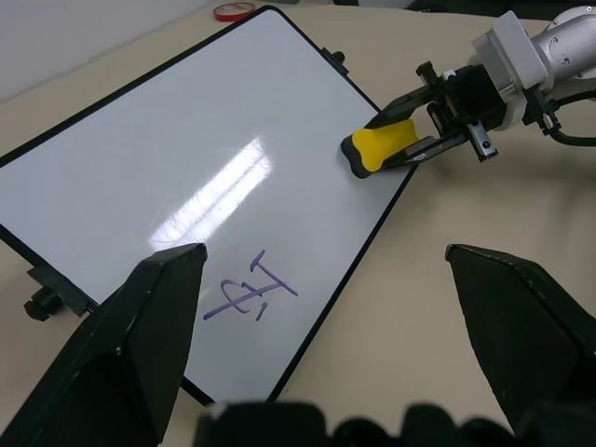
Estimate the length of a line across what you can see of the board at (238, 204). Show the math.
Real span: about 20.6 cm
Endpoints: (107, 97), (341, 288)
Span in the image = sqrt((341 - 107)^2 + (288 - 97)^2) = 302 px
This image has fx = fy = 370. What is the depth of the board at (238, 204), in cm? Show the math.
Distance = focal length * real span / span in the image = 370 * 20.6 / 302 = 25.2 cm
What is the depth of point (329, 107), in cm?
33.6
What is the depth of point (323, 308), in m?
0.26
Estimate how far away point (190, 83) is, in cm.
27.2
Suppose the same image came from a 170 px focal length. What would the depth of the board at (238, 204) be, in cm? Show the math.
Distance = focal length * real span / span in the image = 170 * 20.6 / 302 = 11.6 cm
